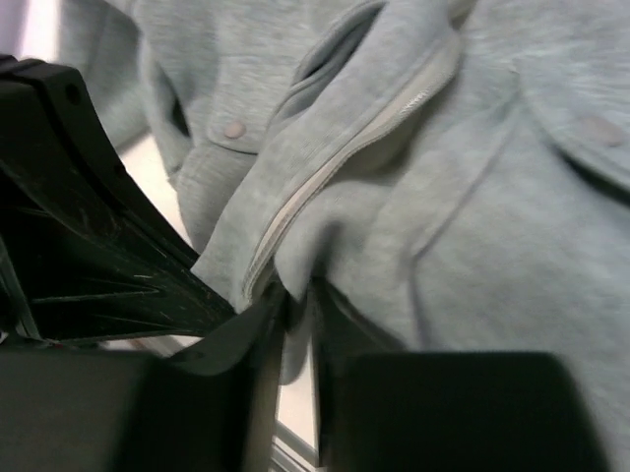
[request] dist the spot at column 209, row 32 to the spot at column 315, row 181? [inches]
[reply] Approximately 10 in.
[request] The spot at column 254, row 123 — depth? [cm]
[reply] Approximately 30 cm.
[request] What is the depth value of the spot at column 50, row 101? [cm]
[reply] Approximately 13 cm.
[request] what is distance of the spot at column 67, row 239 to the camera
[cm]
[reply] Approximately 15 cm.
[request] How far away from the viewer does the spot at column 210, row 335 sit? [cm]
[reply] Approximately 9 cm.
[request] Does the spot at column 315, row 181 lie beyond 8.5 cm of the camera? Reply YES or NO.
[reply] YES.
